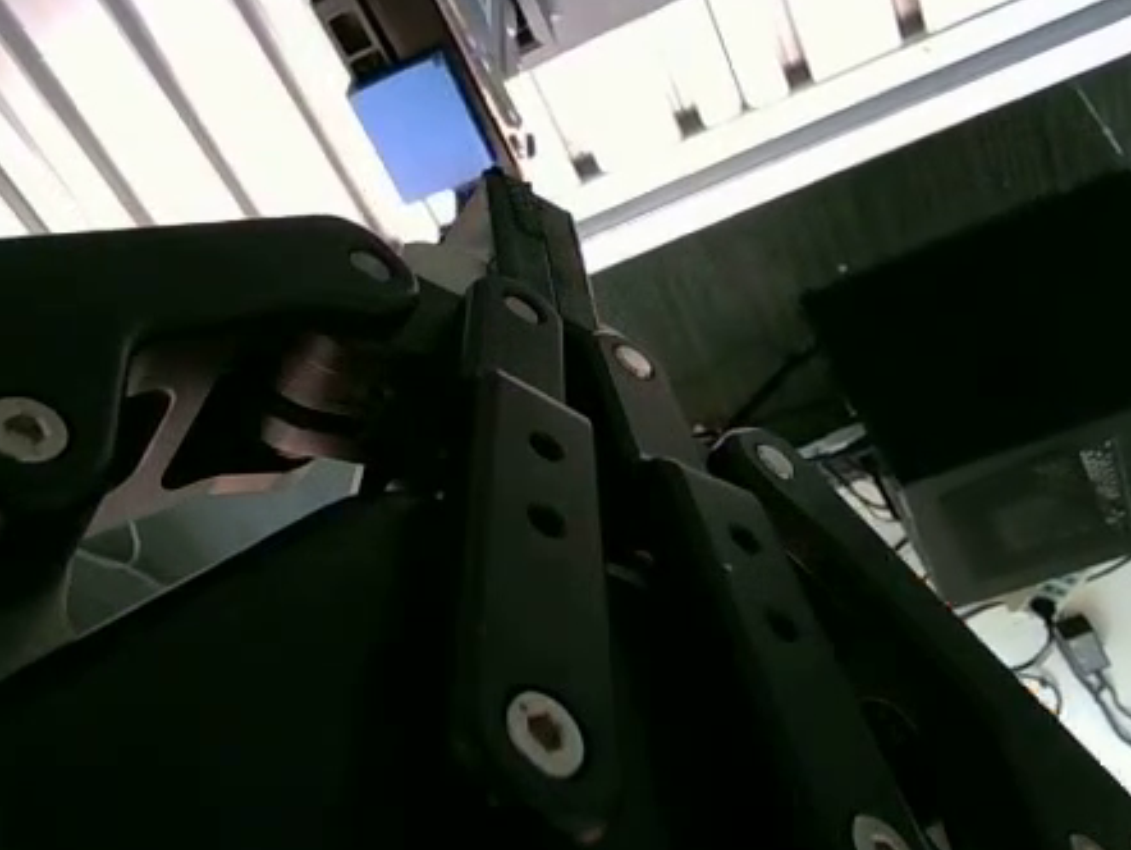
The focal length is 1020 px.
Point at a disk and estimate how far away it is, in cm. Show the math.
Pixel: (426, 124)
Opposite edges: (376, 155), (477, 105)
Size in pixels = sqrt((477 - 376)^2 + (155 - 105)^2) = 113 px
Real size ≈ 2.2 cm
Distance = focal length * real size / size in pixels = 1020 * 2.2 / 113 = 19.9 cm
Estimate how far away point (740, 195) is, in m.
0.38
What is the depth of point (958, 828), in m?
0.09
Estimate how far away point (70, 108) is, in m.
0.36
